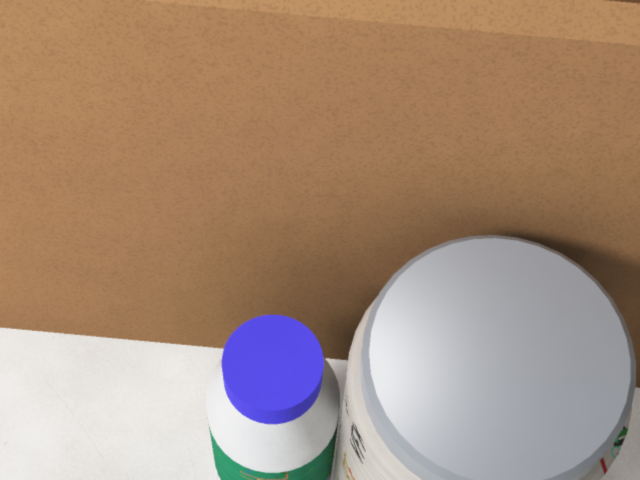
How far into the scene is the bottle seen at (273, 404), counting from the camera? Measure in centimeters.
38.4

The jar seen at (487, 370) is how far from the bottle seen at (273, 404)? Measure in centimeters.
6.4

The point at (486, 344) and the point at (67, 304): how much farther off is the second one? Measure in centimeters.
10.9

